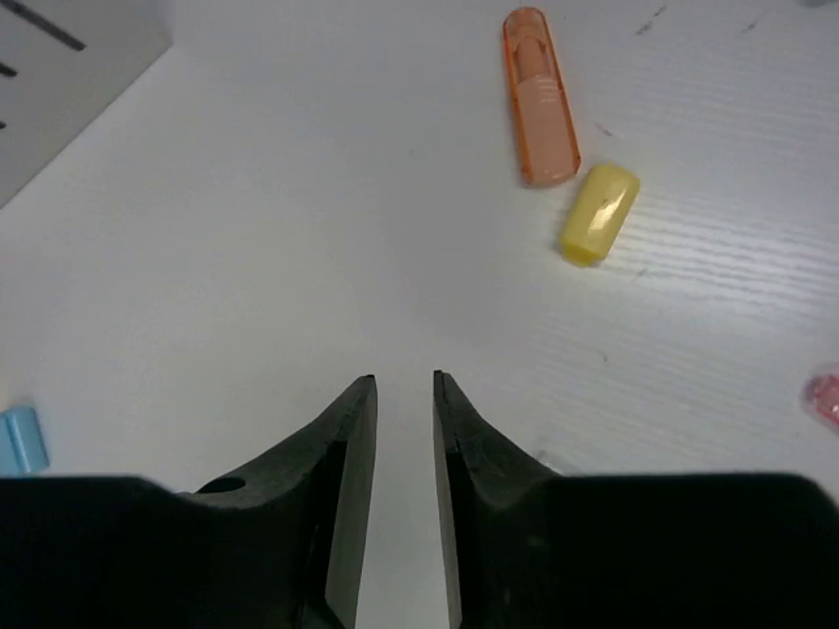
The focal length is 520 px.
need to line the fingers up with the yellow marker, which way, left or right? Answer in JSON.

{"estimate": "right"}

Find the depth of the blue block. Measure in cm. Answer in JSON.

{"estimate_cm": 29.2}

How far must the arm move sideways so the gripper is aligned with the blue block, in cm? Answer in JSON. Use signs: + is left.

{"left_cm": 22.3}

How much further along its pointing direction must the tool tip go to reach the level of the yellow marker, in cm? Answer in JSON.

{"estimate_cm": 10.8}

